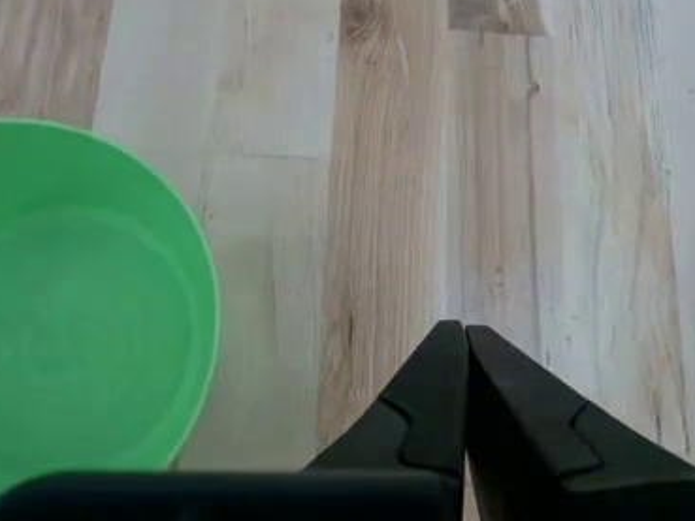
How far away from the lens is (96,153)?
20.0cm

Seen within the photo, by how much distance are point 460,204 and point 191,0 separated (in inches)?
5.26

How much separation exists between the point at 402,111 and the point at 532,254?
7.4 cm

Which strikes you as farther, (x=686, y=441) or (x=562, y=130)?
(x=562, y=130)

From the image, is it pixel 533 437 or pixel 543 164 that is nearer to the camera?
pixel 533 437

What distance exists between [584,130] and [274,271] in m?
0.133

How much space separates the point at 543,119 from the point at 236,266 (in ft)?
0.429

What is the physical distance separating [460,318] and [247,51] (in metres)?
0.131

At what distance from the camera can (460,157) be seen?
232 millimetres

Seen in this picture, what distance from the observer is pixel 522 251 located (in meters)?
0.223

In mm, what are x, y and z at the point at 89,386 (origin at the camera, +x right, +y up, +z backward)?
(-84, -42, -212)

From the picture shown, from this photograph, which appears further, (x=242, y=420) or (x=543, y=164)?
(x=543, y=164)

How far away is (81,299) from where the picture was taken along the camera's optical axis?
0.218 meters

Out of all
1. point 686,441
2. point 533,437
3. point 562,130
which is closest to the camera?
point 533,437

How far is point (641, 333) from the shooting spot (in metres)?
0.216

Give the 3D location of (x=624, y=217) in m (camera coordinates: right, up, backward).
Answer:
(0.107, 0.017, -0.226)

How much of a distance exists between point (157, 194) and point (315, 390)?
8.2cm

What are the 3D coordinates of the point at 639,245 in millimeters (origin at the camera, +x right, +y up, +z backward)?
(112, 6, -224)

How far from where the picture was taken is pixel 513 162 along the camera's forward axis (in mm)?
231

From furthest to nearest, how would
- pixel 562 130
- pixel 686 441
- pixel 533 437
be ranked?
1. pixel 562 130
2. pixel 686 441
3. pixel 533 437

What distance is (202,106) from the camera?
9.28 inches

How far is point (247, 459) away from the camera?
20.8cm

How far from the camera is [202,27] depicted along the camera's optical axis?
24.3cm
